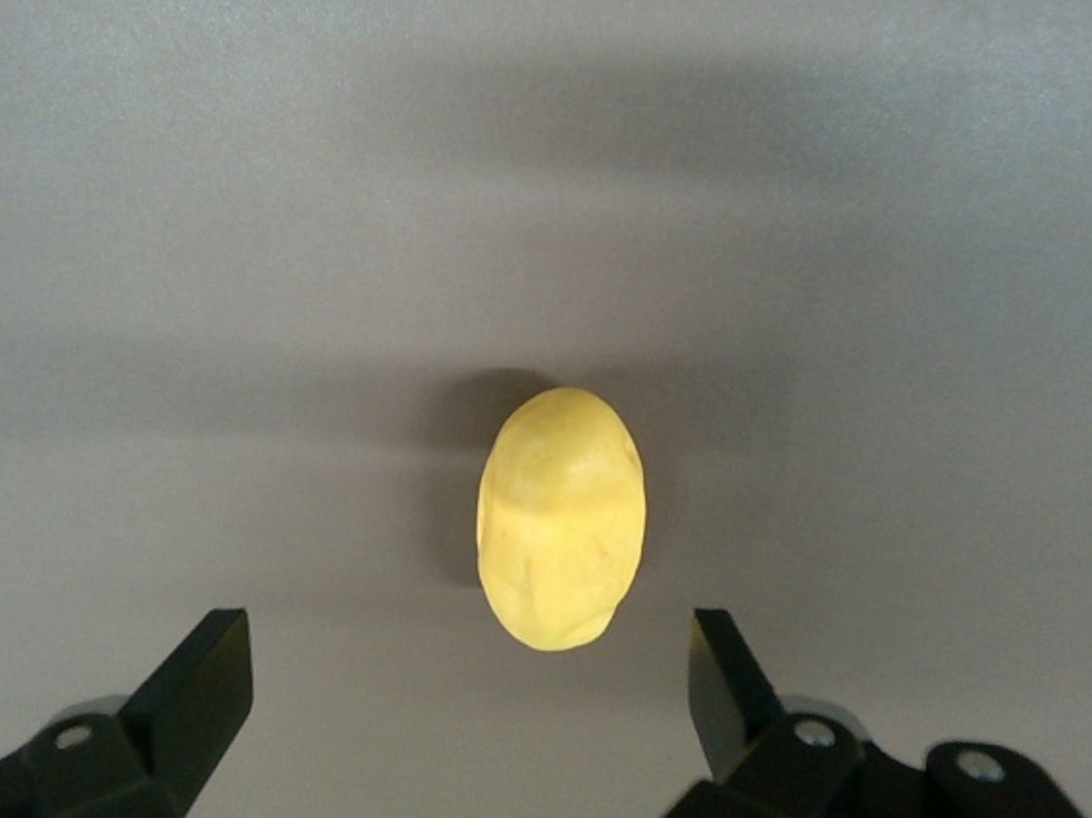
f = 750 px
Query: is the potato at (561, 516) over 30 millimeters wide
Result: yes
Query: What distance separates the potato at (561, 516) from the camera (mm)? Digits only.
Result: 211
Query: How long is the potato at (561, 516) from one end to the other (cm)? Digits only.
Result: 8.3
